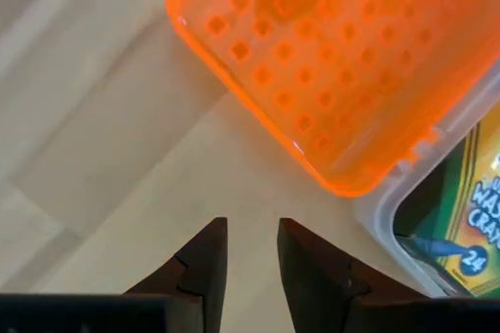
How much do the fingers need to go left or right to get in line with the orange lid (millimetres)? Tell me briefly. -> For the orange lid: 61 mm right.
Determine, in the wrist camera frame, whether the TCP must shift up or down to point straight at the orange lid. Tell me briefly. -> The answer is up.
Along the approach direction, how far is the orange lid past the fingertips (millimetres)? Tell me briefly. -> Still 92 mm.
